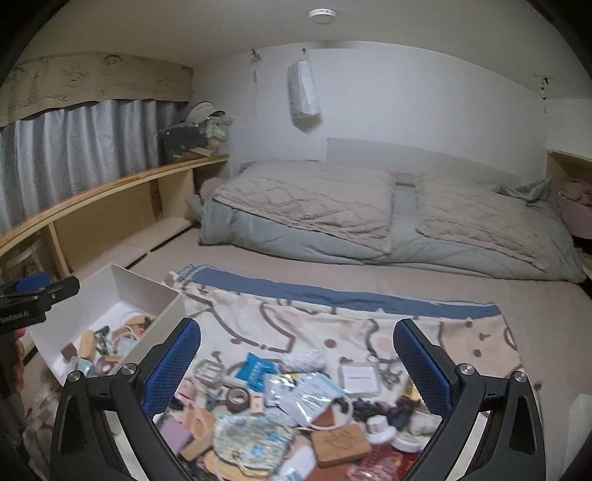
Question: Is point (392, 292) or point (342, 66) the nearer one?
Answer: Point (392, 292)

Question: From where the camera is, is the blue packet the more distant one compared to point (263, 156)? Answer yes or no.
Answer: No

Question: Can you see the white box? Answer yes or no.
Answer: Yes

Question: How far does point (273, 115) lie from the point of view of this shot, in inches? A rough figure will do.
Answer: 41 inches

